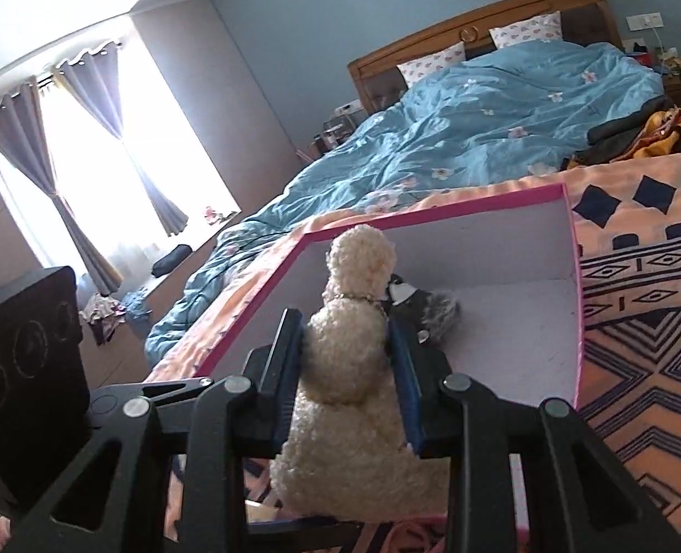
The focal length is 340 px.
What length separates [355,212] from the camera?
695 millimetres

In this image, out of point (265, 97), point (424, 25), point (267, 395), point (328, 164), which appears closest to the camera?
point (267, 395)

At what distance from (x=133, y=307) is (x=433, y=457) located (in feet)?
7.416

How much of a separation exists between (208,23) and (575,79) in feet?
9.259

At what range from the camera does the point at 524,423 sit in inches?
2.59

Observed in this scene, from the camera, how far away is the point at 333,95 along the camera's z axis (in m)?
2.314

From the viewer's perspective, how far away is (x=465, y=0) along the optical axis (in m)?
1.371

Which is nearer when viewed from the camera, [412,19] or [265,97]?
[412,19]

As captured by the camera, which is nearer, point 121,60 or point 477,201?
point 477,201

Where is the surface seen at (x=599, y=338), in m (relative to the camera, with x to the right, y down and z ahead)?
(0.206, 0.058, 0.212)

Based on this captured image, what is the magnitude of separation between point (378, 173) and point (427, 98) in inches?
29.69

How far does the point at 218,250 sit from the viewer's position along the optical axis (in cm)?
121.8

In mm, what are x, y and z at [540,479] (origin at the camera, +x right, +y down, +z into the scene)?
(43, 46, 55)

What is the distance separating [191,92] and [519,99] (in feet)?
7.541

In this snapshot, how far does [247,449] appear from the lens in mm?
71

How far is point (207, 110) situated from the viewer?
7.469ft

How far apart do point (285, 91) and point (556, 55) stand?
214.0 centimetres

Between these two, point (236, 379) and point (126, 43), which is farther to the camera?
point (126, 43)

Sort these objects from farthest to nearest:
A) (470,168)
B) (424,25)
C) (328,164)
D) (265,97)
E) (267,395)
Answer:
(265,97), (424,25), (328,164), (470,168), (267,395)

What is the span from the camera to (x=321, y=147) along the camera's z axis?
250.3cm

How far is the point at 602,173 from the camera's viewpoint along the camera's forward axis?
0.335 meters

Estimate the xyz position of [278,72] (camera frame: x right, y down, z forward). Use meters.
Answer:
(-0.524, -1.673, 2.410)

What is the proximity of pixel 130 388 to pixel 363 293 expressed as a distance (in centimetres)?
14.1
